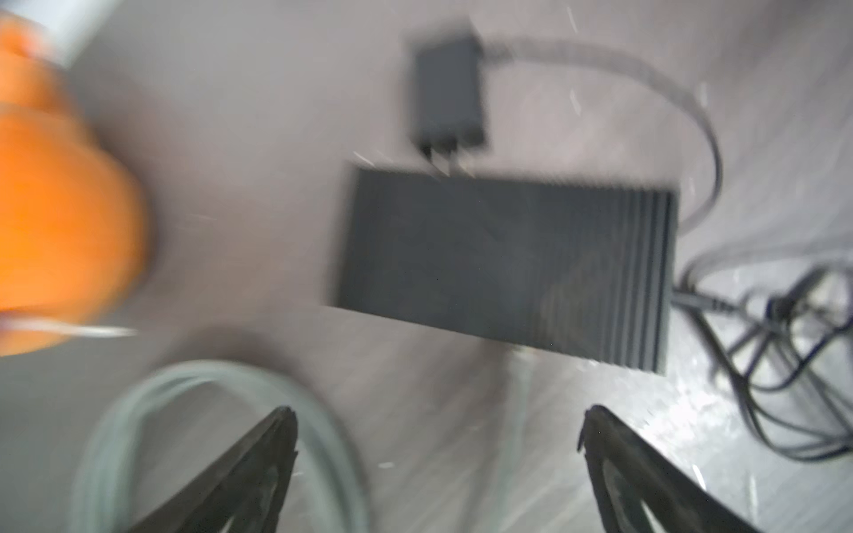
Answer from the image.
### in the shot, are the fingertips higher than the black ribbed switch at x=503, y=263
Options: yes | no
no

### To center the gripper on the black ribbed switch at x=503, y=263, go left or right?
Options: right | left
right

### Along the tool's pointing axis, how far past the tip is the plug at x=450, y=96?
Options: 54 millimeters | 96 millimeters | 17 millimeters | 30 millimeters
96 millimeters

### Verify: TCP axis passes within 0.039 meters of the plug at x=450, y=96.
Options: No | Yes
No

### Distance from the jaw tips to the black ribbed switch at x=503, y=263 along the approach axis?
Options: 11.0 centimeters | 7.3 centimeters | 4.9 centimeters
4.9 centimeters

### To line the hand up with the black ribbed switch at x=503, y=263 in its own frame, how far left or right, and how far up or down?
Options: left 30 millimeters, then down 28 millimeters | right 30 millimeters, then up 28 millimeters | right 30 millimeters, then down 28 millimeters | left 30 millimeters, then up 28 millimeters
right 30 millimeters, then up 28 millimeters

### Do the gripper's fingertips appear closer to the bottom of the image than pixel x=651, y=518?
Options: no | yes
no

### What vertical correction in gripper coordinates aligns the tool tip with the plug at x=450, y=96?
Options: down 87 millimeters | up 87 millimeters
up 87 millimeters

